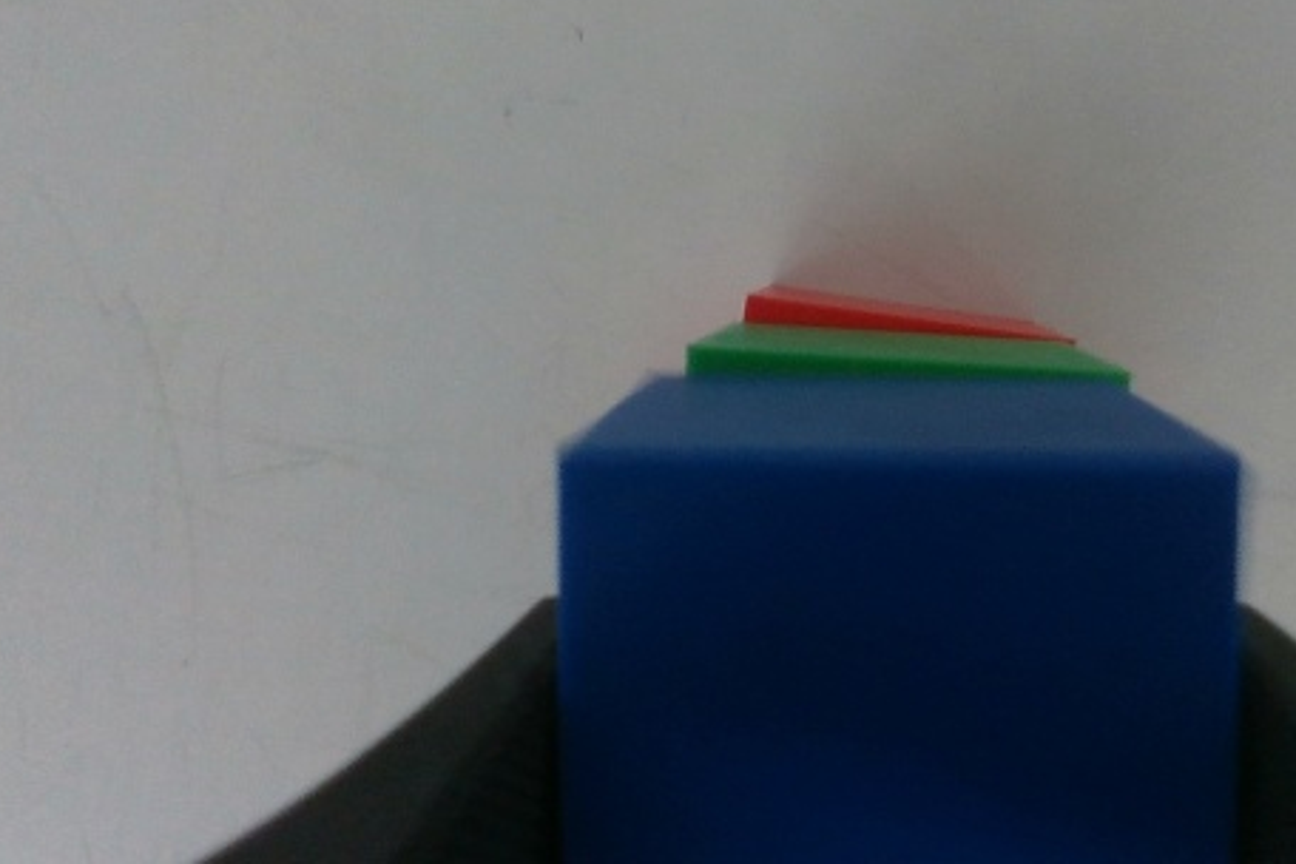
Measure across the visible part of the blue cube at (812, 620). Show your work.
Physical size ~ 5.2 cm
Edges: (561, 620), (1234, 620)
Size in pixels = 1234 - 561 = 673 px
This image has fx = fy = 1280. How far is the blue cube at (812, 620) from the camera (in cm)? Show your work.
Depth = focal length * physical size / size in pixels = 1280 * 5.2 / 673 = 9.9 cm
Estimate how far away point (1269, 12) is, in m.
0.236
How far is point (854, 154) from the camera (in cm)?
23.6
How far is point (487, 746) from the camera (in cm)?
8.9
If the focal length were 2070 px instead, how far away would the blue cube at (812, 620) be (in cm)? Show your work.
Depth = focal length * physical size / size in pixels = 2070 * 5.2 / 673 = 16.0 cm
